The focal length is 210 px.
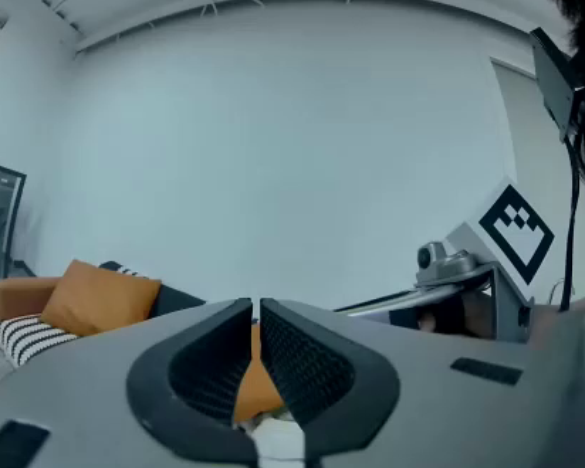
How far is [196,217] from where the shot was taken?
3.511 feet

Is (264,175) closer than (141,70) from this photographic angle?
Yes

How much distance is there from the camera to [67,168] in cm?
122.0

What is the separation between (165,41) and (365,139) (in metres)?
1.81

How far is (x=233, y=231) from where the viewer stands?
3.442 feet

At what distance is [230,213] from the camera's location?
3.458ft

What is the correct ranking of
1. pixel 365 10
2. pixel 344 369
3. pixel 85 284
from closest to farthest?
pixel 344 369
pixel 85 284
pixel 365 10

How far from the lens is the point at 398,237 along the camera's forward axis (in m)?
0.98

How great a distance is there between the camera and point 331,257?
100.6 centimetres

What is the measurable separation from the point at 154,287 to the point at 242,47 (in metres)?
1.58

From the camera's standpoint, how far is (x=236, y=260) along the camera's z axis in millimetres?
1043

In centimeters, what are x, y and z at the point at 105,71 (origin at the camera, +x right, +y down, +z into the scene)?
(-178.4, -152.6, 122.0)

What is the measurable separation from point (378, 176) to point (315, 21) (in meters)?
1.13

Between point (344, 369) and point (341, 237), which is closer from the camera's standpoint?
point (344, 369)

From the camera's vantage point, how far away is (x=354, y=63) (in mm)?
995

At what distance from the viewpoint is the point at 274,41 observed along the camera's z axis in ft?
3.42

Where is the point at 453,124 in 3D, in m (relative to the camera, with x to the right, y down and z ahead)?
(0.898, -0.548, 0.954)

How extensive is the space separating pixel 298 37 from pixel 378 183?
3.463ft

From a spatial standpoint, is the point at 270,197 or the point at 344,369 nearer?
the point at 344,369

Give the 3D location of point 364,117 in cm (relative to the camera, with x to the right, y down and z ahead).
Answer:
(38.9, -58.9, 99.7)

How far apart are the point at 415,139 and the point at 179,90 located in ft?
4.87

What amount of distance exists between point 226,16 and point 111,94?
1.20 metres

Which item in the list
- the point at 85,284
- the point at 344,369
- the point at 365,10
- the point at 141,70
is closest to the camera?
the point at 344,369
